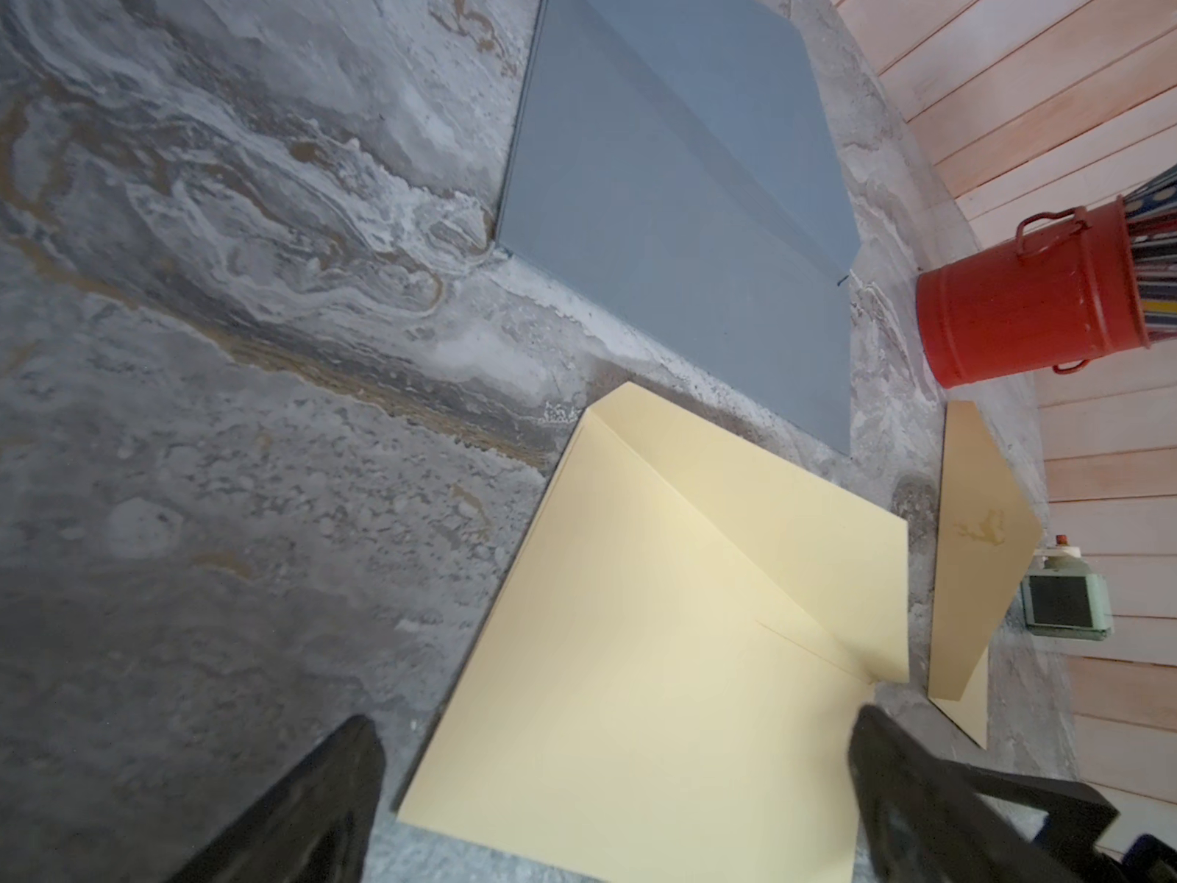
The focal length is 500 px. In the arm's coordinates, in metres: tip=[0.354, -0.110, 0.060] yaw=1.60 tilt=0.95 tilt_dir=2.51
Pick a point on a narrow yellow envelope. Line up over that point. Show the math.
Narrow yellow envelope: at (989, 528)
Where the gripper would land: (507, 692)
Gap right in the image ≈ 0.340 m
Gap up in the image ≈ 0.053 m
Image right, in the arm's axes = (cos(yaw), sin(yaw)) = (cos(1.60), sin(1.60)) = (-0.029, 1.000)
Image up, in the arm's axes = (-sin(yaw), cos(yaw)) = (-1.000, -0.029)
Move = gap right * image right + gap up * image up = 0.340 * (-0.029, 1.000) + 0.053 * (-1.000, -0.029) = (-0.063, 0.338) m
Target = tip + move = (0.354, -0.110) + (-0.063, 0.338) = (0.291, 0.228) m
Distance to move = sqrt((-0.063)^2 + 0.338^2) = 0.344 m
Lined up before moving (within 0.02 m)? 0.344 >= 0.02, so no
